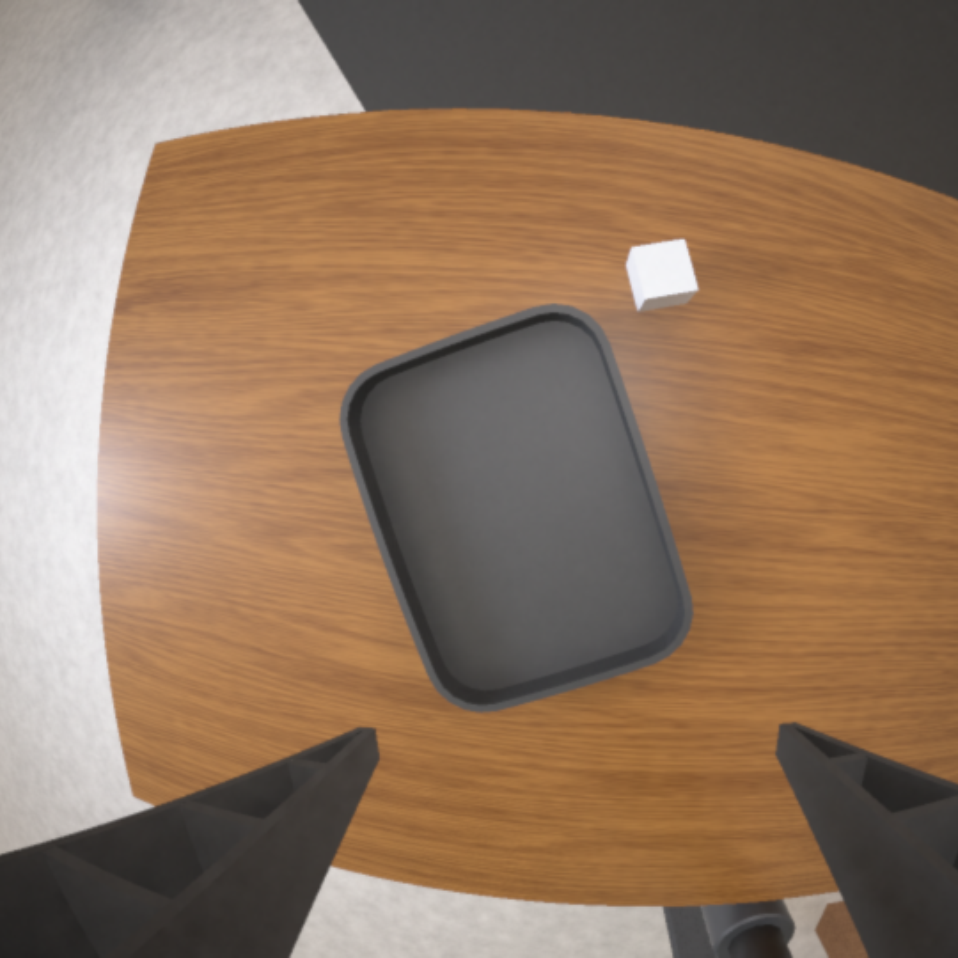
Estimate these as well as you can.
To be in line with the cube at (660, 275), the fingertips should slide 0.06 m to the right.
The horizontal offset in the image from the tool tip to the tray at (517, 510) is 0.04 m to the left.
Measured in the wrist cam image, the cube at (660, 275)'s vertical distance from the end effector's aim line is 0.17 m up.
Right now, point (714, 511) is 0.35 m from the gripper tips.
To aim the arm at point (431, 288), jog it 0.11 m to the left and 0.18 m up.
